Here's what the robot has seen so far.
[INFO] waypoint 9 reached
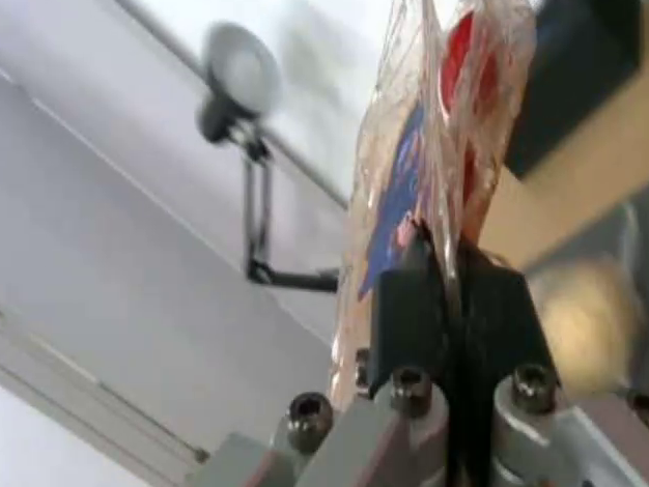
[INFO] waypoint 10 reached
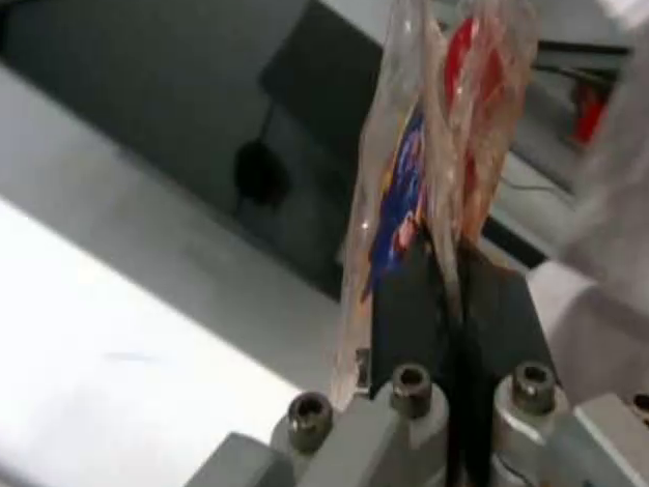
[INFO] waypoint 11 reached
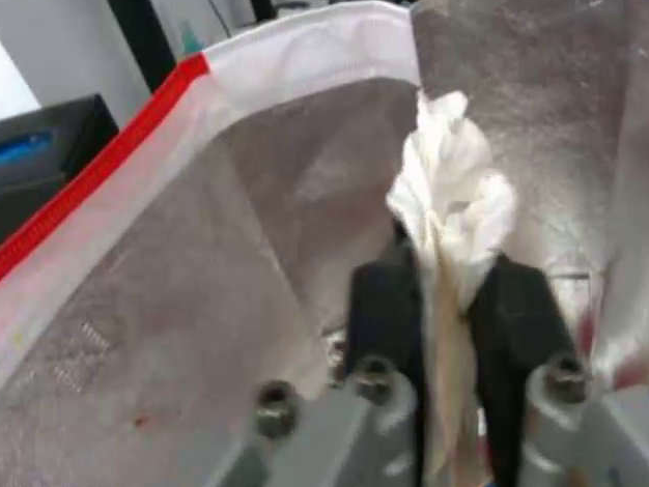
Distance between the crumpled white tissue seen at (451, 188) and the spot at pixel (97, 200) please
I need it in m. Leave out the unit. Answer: 0.13
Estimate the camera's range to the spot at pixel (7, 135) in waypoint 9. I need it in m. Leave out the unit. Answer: 1.23
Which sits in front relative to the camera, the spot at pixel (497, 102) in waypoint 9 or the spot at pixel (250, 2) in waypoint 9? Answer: spot at pixel (497, 102) in waypoint 9
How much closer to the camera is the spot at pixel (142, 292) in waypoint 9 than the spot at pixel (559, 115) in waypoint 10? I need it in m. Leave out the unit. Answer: 1.33
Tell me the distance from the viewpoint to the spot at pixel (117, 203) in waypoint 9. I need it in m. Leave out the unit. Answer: 1.29
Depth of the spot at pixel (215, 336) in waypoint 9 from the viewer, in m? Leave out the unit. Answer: 1.30
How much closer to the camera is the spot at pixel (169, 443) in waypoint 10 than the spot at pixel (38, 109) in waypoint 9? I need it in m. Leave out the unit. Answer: 0.26
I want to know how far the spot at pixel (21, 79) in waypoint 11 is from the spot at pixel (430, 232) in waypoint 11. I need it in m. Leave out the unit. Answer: 0.74
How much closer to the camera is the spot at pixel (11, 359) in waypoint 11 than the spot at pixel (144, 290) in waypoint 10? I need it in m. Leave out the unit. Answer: 0.71
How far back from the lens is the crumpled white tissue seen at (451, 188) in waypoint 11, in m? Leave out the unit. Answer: 0.11
